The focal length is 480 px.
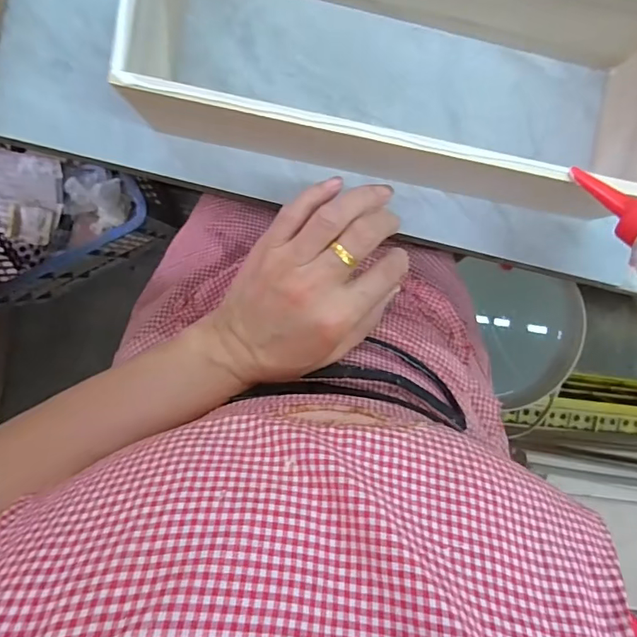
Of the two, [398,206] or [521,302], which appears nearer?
[398,206]

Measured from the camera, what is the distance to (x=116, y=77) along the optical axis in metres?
0.260

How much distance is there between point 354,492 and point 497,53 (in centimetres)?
35.0

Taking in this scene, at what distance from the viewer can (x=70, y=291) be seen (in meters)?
1.022

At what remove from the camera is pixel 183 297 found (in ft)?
1.398

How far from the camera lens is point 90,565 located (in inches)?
6.53

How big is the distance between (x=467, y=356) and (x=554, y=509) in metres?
0.234

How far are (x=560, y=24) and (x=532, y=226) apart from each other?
0.152 meters

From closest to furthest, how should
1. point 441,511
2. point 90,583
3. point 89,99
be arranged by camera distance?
point 90,583
point 441,511
point 89,99

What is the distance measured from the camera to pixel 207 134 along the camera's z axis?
317 millimetres

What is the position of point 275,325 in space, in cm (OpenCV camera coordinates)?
(-2.5, 0.4, 28.9)

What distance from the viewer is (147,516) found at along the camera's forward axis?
0.585 feet

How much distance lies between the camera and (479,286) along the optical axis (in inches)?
45.40

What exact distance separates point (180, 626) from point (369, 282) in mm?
190

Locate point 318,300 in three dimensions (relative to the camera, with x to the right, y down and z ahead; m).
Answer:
(0.001, -0.011, 0.276)

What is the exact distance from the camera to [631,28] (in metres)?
0.326

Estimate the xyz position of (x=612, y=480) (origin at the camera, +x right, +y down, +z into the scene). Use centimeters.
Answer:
(35.6, 19.5, 55.4)

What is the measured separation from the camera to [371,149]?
348mm

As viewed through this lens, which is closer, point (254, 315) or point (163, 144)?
point (254, 315)

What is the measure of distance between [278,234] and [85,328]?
91.4 cm

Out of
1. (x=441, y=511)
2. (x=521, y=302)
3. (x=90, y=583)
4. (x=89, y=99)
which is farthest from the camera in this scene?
(x=521, y=302)

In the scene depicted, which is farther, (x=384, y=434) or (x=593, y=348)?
(x=593, y=348)

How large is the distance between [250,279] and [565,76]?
11.71 inches
